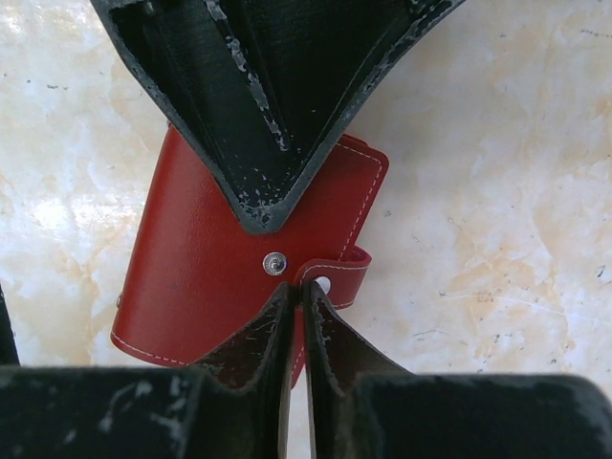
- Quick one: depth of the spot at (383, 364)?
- Roughly 3.1 inches.
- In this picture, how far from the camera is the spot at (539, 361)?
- Roughly 8.6 inches.
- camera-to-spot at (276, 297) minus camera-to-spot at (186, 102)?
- Roughly 0.9 inches.
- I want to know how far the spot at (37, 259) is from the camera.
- Roughly 6.3 inches.
